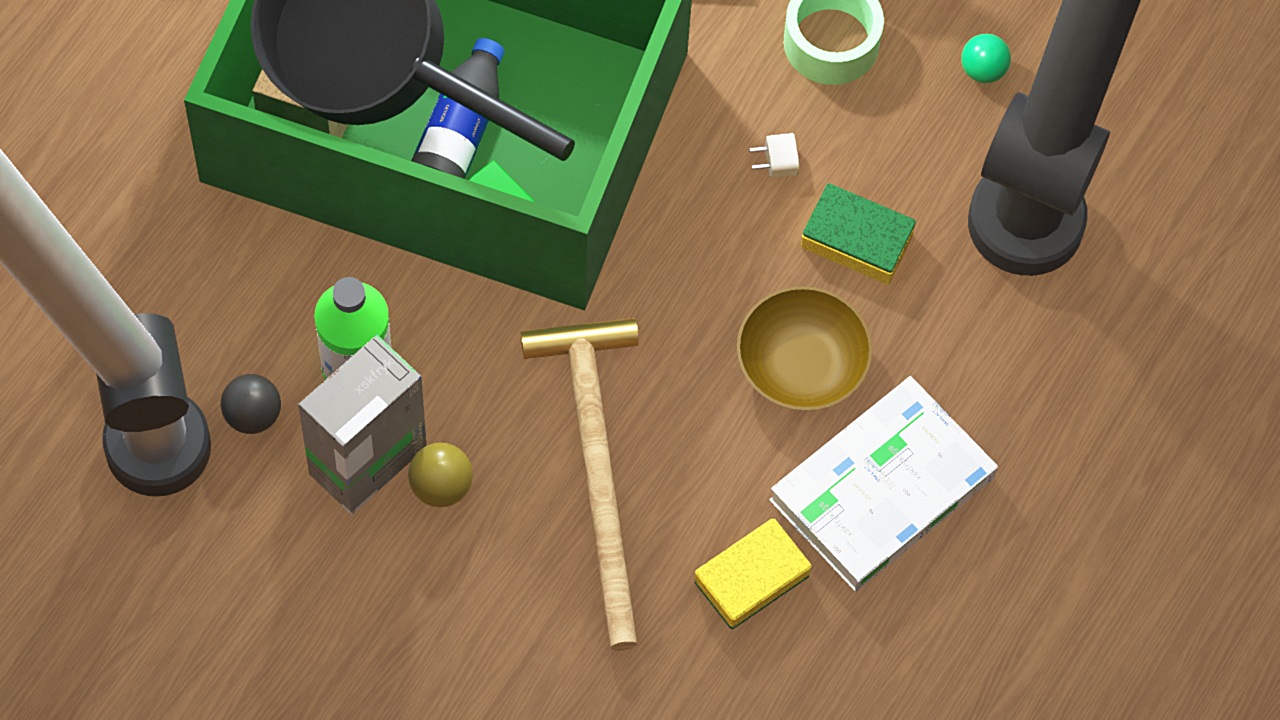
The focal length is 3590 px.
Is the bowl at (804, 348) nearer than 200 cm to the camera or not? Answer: no
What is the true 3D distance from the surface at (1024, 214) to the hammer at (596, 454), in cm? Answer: 47
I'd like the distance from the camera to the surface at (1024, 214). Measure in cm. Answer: 342
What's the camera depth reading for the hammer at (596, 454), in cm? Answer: 338
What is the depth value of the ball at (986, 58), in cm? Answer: 353
